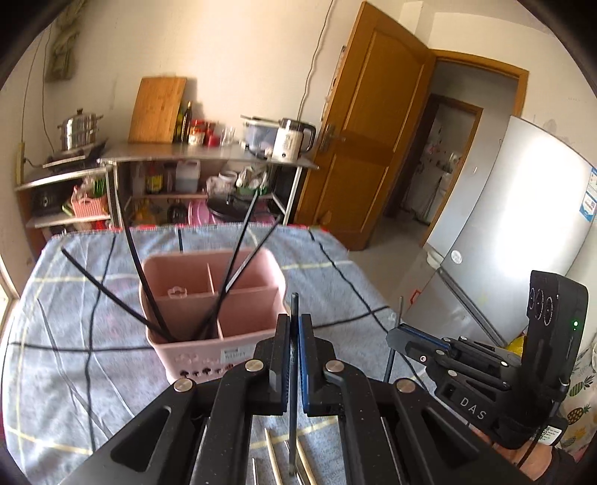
Query: Distance between the spot at pixel <390, 391> and the spot at pixel <165, 360> please
Use m.
Result: 0.199 m
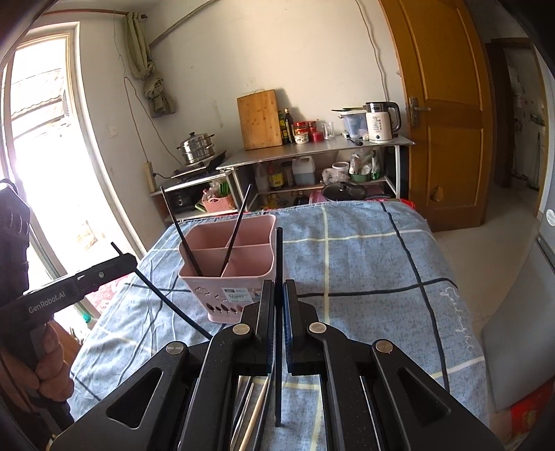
Query: Distance between the spot at pixel <197, 406> and the spot at pixel <131, 196> please
Use m.
Result: 1.637 m
